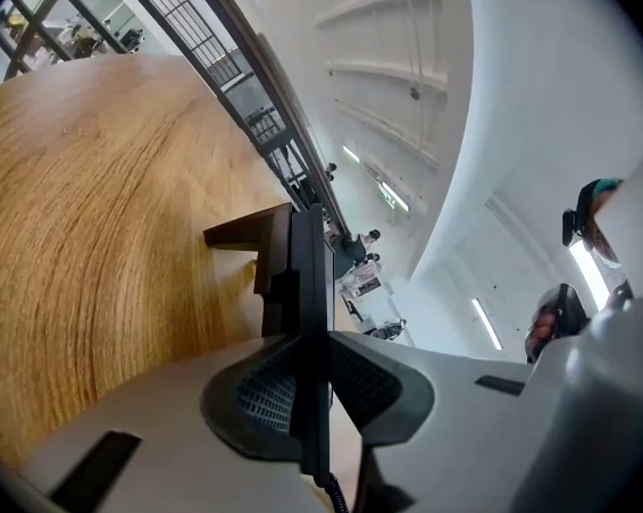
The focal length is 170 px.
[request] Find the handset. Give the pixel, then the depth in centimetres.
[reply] (309, 288), 10.2 cm
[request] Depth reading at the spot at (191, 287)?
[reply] I'd say 11.0 cm.
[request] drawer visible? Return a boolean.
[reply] False
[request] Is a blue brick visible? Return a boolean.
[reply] False
